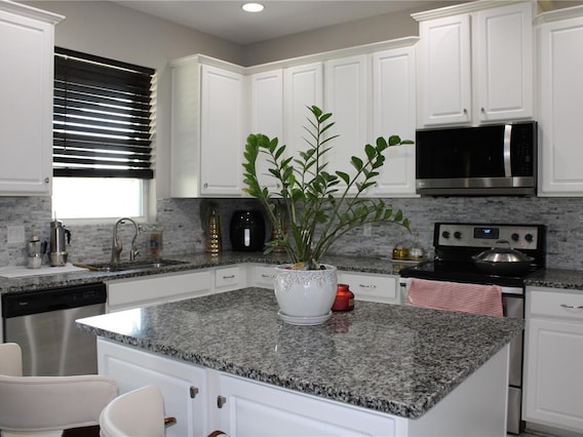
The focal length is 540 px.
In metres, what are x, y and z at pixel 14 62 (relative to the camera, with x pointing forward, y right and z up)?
(2.95, -1.51, 0.86)

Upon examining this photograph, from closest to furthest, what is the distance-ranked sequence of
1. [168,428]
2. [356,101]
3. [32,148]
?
[168,428] → [32,148] → [356,101]

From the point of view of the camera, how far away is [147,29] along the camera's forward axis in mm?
4113

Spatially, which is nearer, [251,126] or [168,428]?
[168,428]

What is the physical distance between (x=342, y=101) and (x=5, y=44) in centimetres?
221

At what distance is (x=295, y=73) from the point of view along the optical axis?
13.9 ft

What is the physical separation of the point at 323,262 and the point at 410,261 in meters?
0.62

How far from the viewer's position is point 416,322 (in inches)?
74.3

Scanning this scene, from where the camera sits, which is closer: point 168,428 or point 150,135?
point 168,428

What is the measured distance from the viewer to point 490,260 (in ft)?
10.6

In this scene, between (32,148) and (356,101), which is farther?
(356,101)

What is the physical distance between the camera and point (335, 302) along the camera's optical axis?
6.69 feet

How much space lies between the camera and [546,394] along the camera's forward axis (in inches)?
117

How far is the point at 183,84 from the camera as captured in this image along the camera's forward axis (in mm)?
4189

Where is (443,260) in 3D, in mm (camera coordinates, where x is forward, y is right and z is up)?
(3789, 1063, -290)

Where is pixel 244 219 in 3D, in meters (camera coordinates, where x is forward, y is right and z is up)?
(4.62, -0.40, 0.00)

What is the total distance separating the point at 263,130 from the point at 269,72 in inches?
18.5

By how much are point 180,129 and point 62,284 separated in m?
1.75

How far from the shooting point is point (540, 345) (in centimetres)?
299

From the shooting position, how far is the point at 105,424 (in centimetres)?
106

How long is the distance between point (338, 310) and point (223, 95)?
268 centimetres

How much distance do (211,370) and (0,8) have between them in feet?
8.04

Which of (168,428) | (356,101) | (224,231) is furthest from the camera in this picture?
(224,231)
